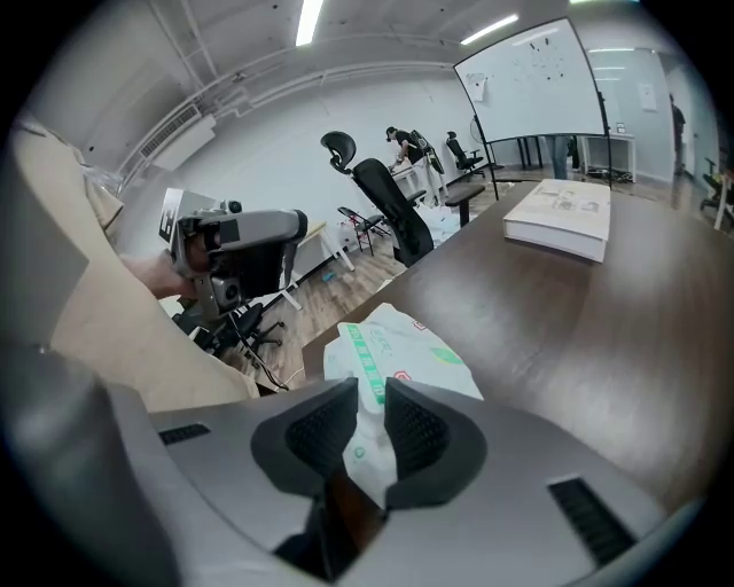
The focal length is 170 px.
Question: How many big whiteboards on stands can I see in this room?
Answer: There is one big whiteboard on a stand.

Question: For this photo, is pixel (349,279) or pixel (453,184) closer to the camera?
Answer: pixel (349,279)

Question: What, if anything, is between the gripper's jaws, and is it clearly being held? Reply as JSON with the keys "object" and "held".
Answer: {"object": "white plastic package with green print", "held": "unclear"}

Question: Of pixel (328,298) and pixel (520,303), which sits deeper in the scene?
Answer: pixel (328,298)

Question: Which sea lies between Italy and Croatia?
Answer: The Adriatic Sea lies between Italy and Croatia.

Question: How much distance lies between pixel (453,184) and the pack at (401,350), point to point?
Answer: approximately 4.62 meters

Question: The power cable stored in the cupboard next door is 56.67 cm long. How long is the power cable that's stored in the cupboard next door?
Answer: The power cable is 56.67 cm long.

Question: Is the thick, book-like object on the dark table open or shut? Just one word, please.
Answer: Shut

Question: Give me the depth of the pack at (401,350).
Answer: approximately 0.16 meters

